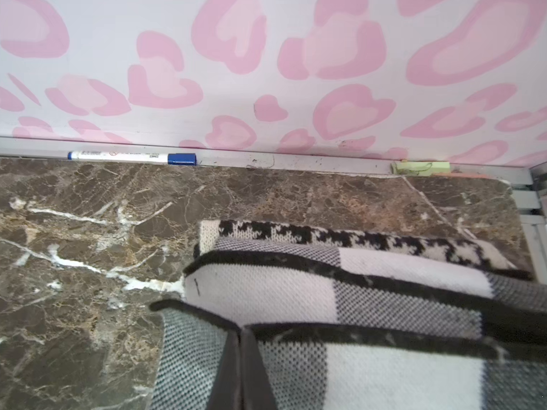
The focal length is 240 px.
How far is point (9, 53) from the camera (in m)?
0.186
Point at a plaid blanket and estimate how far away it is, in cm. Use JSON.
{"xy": [364, 334], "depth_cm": 11.0}
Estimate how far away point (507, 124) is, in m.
0.237
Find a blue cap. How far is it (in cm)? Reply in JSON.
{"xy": [175, 158], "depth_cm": 27.6}
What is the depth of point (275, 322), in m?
0.112
